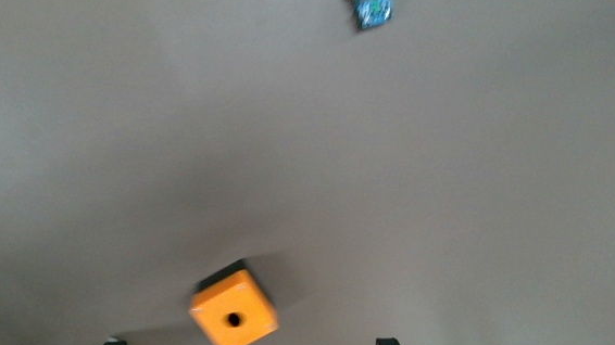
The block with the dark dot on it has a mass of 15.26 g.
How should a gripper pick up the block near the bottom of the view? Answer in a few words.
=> Grip two opposite sides gently
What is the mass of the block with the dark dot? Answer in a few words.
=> 15.26 g
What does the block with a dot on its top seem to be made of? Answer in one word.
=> Plastic
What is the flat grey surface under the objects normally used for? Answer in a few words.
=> Resting things on
Let's figure out how wide the orange cube at column 235, row 310 is. Answer in centimeters.
=> 8.4 cm
How far does the orange cube at column 235, row 310 lie from the point of view of this shot (centimeters)?
=> 49.6 cm
